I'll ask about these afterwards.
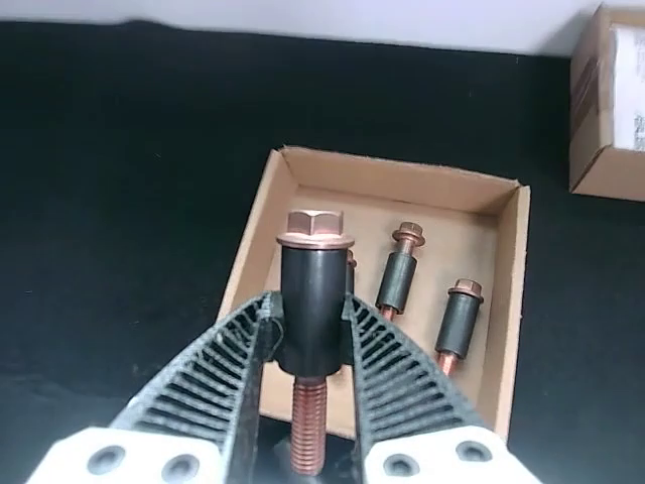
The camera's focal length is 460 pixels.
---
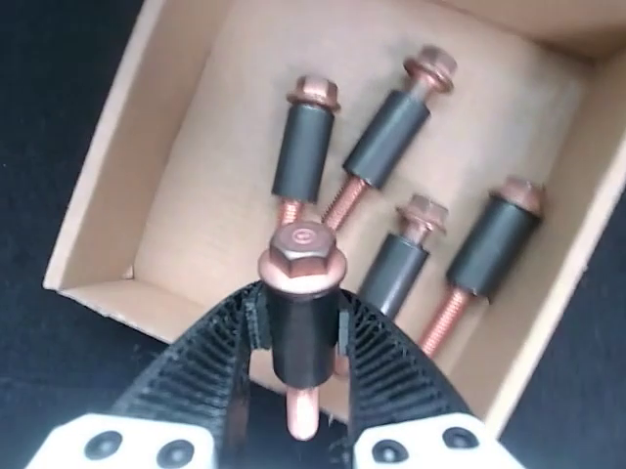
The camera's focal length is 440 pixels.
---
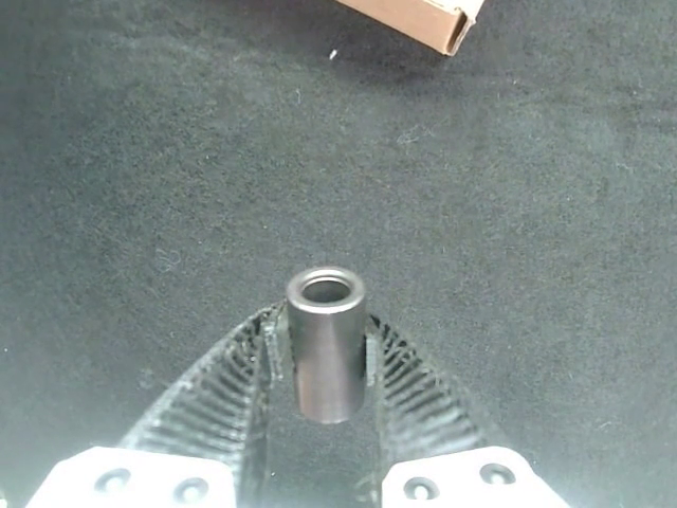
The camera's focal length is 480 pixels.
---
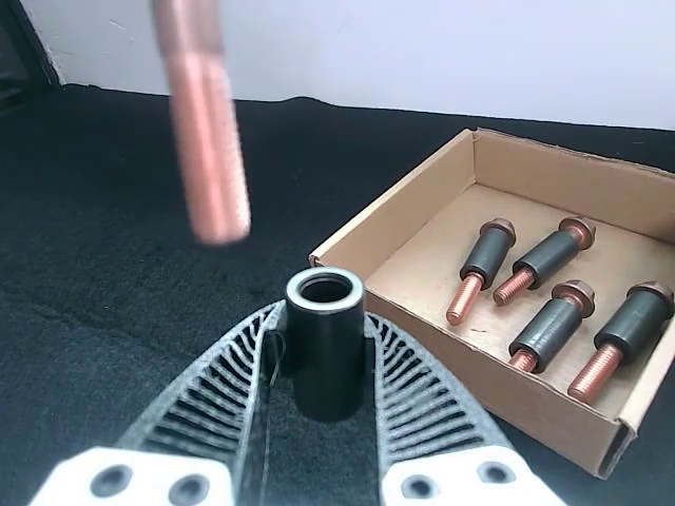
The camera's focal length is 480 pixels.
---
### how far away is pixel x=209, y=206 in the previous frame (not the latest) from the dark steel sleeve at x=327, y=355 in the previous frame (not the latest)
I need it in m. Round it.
I'd say 0.12 m.

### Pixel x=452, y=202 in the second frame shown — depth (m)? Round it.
Looks like 0.17 m.

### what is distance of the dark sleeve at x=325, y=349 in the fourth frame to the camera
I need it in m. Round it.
Close to 0.11 m.

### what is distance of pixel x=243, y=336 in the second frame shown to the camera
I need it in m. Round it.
That's 0.11 m.

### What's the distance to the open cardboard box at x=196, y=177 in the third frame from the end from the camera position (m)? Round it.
It's roughly 0.18 m from the lens.

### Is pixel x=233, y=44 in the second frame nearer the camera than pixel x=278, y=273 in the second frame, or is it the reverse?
Should be pixel x=278, y=273 in the second frame.

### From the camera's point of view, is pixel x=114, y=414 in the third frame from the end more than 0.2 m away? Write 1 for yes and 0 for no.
0

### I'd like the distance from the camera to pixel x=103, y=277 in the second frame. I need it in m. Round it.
Maybe 0.17 m.

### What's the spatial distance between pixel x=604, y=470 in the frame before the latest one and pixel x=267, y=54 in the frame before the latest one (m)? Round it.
It comes to 0.22 m.

